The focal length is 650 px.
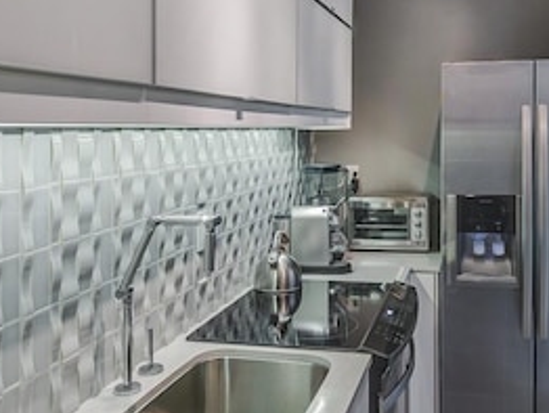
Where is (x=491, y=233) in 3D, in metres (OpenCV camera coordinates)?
(0.98, 0.12, 2.88)

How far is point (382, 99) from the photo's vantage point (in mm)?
3662

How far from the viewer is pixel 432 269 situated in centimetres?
304

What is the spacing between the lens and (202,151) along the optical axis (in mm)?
2091

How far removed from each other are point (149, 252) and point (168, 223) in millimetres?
188

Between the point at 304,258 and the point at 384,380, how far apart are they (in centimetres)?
114

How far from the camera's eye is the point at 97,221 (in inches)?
60.3

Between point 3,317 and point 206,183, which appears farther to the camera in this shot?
point 206,183

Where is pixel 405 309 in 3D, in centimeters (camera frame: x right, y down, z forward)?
(47, 36, 233)

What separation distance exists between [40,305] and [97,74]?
22.4 inches

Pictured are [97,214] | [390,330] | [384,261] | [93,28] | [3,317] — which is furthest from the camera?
[384,261]

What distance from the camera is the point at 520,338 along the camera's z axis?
2.88 metres

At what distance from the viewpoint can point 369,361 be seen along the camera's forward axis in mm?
1782

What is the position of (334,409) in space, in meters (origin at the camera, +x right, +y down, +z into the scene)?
(0.13, 0.44, 1.47)

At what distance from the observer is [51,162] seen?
1.37 meters

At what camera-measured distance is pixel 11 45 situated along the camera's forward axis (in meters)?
0.82

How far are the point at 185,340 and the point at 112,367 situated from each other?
343 mm

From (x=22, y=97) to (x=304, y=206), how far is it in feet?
7.47

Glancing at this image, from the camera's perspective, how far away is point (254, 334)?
1977mm

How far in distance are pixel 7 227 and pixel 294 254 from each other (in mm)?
1768

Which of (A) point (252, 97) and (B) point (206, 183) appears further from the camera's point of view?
(B) point (206, 183)

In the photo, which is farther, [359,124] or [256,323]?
[359,124]

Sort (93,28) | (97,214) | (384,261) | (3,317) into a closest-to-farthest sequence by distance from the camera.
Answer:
1. (93,28)
2. (3,317)
3. (97,214)
4. (384,261)
